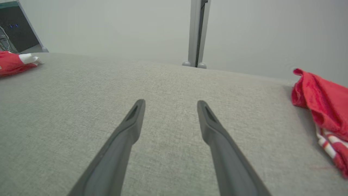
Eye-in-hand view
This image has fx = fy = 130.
<question>depth from camera for pixel x=304, y=100
In inches, please.</question>
<answer>Pixel x=304, y=100 appears at a camera distance of 7 inches.</answer>
<question>depth check: pixel x=305, y=65 vs pixel x=243, y=174, which is farther</question>
<answer>Checking pixel x=305, y=65 against pixel x=243, y=174, the farther from the camera turns out to be pixel x=305, y=65.</answer>
<question>How far does pixel x=288, y=180 lie from the point of view of this shot? In inches, please.</question>
<answer>As far as I can tell, pixel x=288, y=180 is 5 inches from the camera.</answer>
<question>which one is more distant pixel x=100, y=162 or pixel x=133, y=110</question>
<answer>As for pixel x=100, y=162 and pixel x=133, y=110, the farther away is pixel x=133, y=110.</answer>
<question>How far from the camera would you say pixel x=283, y=9 is? In inches, please.</question>
<answer>Along the camera's viewing axis, pixel x=283, y=9 is 16 inches out.</answer>
<question>what's the real distance pixel x=304, y=100 to pixel x=100, y=162
In inches, please.</question>
<answer>The real-world distance between pixel x=304, y=100 and pixel x=100, y=162 is approximately 10 inches.</answer>
<question>What's the 3D distance pixel x=283, y=9 to pixel x=243, y=174? In inches, please.</question>
<answer>The estimated distance from pixel x=243, y=174 to pixel x=283, y=9 is 22 inches.</answer>
<question>distance pixel x=133, y=110 and pixel x=305, y=65
In inches, please.</question>
<answer>Going straight from pixel x=133, y=110 to pixel x=305, y=65 covers 26 inches.</answer>
